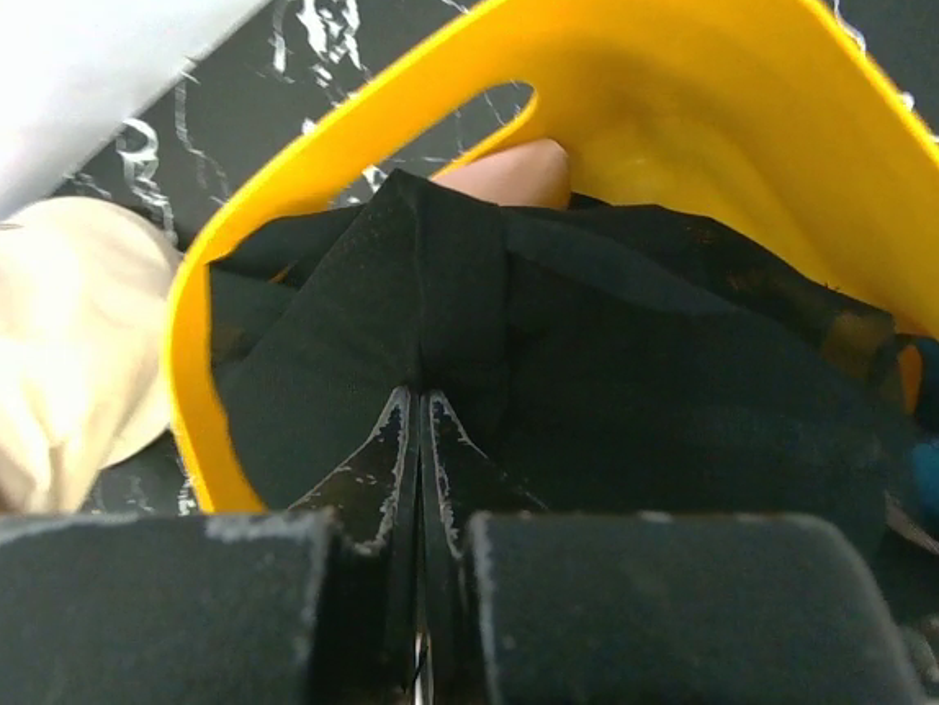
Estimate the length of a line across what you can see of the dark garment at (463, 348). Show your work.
Actual size: about 18.5 cm
Endpoints: (214, 331), (899, 380)
Size in the image = sqrt((899 - 214)^2 + (380 - 331)^2) = 687 px
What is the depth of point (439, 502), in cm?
8.2
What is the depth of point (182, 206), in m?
0.353
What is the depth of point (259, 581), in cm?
3.1
